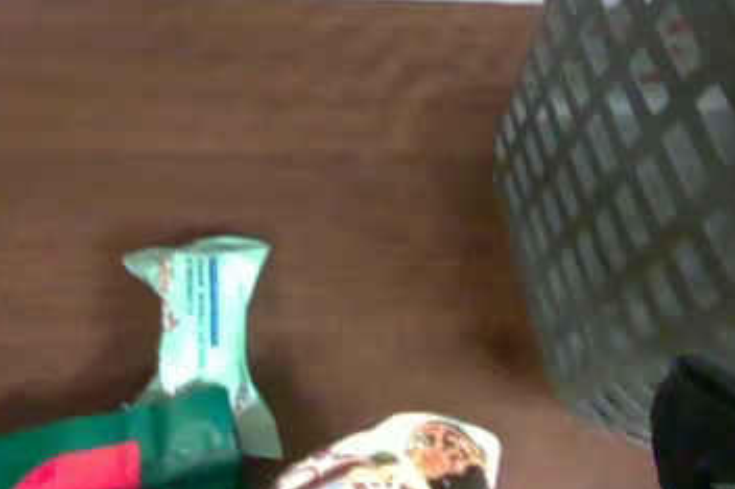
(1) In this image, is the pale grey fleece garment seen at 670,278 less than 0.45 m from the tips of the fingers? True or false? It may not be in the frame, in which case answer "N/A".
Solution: N/A
(2) how much further does the gripper need to advance to be level with the small pale green packet
It may not be in the frame, in which case answer "N/A".
Solution: Around 0.213 m.
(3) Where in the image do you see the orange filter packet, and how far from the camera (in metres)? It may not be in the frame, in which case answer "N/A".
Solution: N/A
